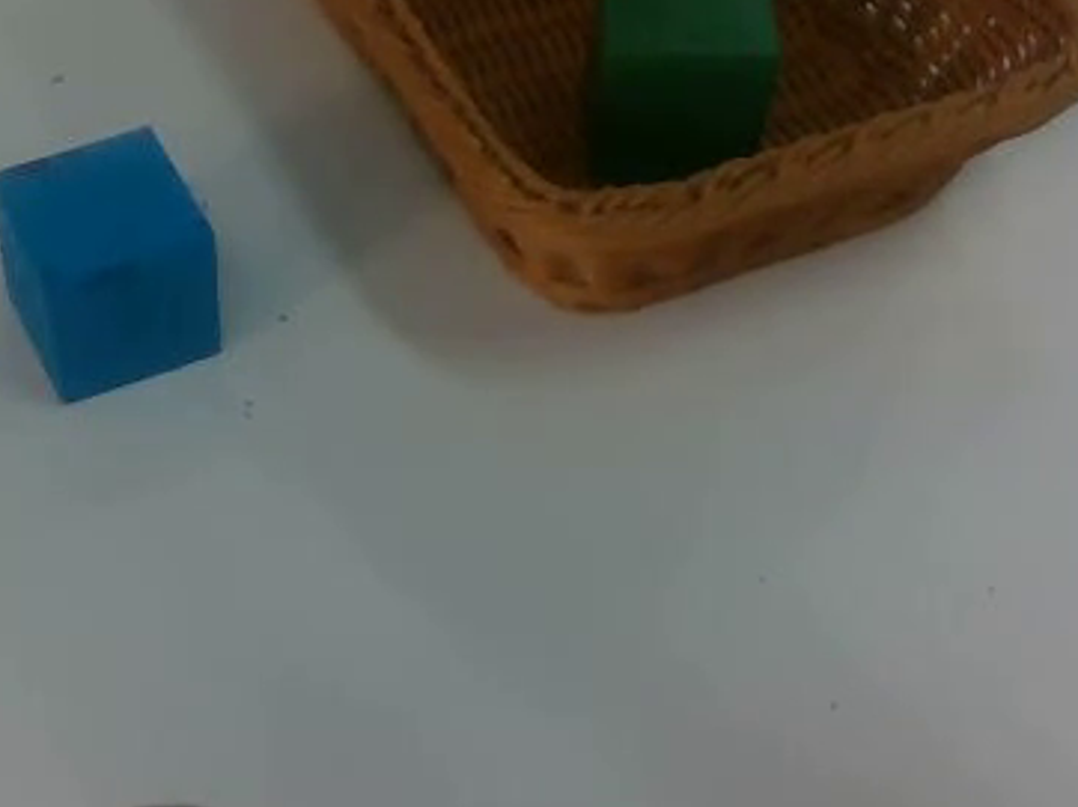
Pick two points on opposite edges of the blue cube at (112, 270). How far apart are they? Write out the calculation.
Real size ≈ 6.7 cm
Edges: (73, 151), (148, 377)
Apparent size = √((148 − 73)² + (377 − 151)²) = 238 px
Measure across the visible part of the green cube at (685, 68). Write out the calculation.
Real size ≈ 5.1 cm
Edges: (594, 68), (778, 68)
Apparent size = 778 − 594 = 184 px
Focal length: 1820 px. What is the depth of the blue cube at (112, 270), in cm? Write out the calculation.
Depth = focal length × real size ÷ apparent size = 1820 × 6.7 ÷ 238 = 51.2 cm
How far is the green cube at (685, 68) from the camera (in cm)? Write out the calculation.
Depth = focal length × real size ÷ apparent size = 1820 × 5.1 ÷ 184 = 50.4 cm
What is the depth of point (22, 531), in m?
0.493
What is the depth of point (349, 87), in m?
0.608
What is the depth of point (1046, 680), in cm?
45.6
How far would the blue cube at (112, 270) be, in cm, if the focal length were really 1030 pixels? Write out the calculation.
Depth = focal length × real size ÷ apparent size = 1030 × 6.7 ÷ 238 = 29.0 cm
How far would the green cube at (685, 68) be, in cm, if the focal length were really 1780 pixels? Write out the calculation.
Depth = focal length × real size ÷ apparent size = 1780 × 5.1 ÷ 184 = 49.3 cm
